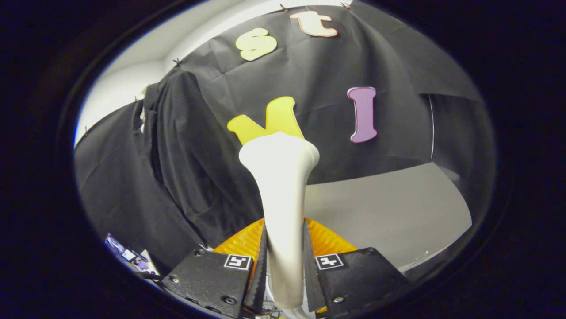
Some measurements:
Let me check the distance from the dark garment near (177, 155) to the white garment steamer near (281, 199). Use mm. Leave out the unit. 277
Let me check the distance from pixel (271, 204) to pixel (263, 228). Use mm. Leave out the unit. 25
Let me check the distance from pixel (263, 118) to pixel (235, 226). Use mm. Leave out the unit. 508
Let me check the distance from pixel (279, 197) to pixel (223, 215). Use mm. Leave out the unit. 241
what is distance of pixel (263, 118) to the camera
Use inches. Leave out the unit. 24.0
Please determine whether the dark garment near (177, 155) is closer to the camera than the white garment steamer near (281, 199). no
